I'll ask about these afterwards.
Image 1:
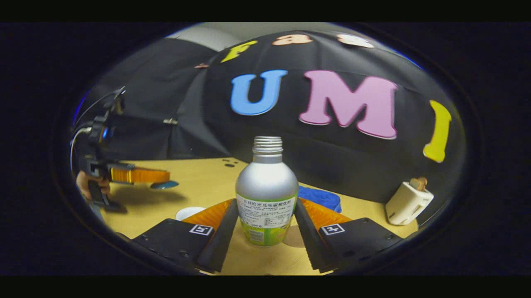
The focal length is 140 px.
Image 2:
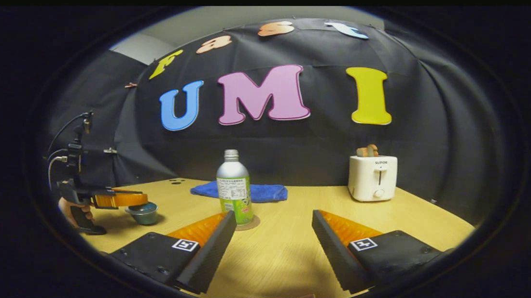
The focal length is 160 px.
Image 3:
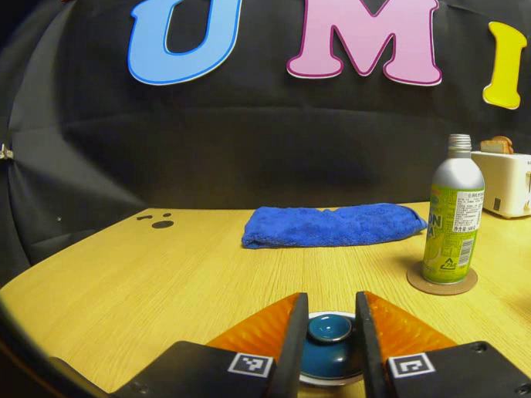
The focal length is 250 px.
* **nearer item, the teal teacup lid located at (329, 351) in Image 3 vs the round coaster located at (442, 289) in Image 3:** the teal teacup lid
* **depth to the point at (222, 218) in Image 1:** 0.094 m
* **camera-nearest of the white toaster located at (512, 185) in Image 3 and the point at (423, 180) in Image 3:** the white toaster located at (512, 185) in Image 3
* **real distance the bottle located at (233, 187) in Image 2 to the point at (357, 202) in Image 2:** 0.346 m
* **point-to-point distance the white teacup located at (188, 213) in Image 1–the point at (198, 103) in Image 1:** 0.637 m
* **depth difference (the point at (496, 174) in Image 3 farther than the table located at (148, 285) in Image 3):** 0.063 m
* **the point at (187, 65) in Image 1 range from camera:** 0.475 m
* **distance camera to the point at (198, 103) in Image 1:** 0.595 m
